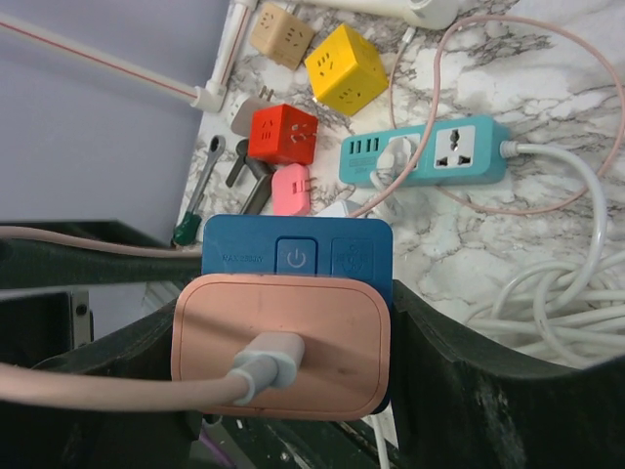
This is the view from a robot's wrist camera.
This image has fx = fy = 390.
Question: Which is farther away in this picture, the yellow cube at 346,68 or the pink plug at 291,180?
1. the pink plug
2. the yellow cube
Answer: 1.

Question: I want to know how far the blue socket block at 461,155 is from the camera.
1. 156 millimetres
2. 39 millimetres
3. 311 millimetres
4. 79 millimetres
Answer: 3.

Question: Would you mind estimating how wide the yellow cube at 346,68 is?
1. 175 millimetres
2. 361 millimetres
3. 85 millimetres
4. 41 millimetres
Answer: 3.

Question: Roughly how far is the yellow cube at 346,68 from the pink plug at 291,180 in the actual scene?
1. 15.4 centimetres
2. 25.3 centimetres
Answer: 1.

